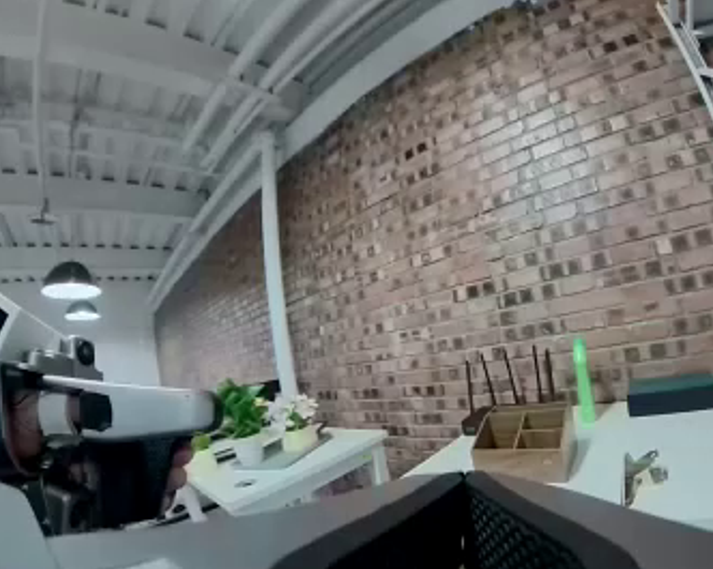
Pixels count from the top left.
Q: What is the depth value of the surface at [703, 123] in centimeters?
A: Approximately 52.8 cm.
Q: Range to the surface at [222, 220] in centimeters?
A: The depth is 300.0 cm.
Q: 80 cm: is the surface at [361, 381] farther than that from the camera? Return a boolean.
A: true
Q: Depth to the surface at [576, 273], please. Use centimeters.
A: The surface at [576, 273] sits about 83.7 cm away.
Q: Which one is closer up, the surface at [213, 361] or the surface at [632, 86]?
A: The surface at [632, 86], it seems.
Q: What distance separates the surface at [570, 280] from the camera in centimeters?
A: 85.2 cm or so.
